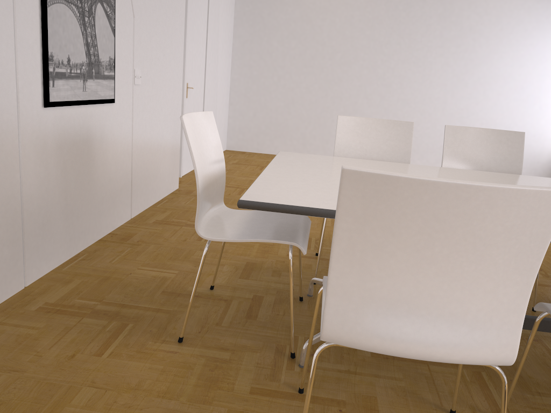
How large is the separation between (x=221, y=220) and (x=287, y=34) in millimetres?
5566

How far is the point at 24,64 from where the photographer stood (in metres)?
2.18

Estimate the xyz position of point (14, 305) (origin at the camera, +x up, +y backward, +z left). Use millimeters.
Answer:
(-499, -2191, 1200)

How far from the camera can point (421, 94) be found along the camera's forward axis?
7.09 meters

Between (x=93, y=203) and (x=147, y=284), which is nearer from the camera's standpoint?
(x=147, y=284)

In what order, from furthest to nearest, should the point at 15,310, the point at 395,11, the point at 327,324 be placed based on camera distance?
1. the point at 395,11
2. the point at 15,310
3. the point at 327,324

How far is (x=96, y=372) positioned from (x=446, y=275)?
133cm

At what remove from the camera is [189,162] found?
554 centimetres

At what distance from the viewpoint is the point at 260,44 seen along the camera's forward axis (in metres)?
7.19

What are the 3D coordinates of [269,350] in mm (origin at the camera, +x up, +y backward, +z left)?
(-646, -1996, 24)

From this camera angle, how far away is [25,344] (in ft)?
6.20

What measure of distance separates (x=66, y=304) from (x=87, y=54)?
1386mm

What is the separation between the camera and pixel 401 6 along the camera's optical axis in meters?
6.85

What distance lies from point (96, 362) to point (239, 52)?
6.13 m

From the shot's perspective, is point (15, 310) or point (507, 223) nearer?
point (507, 223)

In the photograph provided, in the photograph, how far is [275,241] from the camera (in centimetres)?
189

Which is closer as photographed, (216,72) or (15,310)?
(15,310)

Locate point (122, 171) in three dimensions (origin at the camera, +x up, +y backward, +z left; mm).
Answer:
(175, -3382, 1081)

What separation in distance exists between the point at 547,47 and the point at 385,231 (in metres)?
7.08

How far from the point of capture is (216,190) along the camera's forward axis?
225 cm

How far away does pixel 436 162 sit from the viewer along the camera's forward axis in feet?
23.9

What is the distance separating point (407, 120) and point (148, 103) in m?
4.59

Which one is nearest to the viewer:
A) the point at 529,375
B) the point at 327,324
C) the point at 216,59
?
the point at 327,324
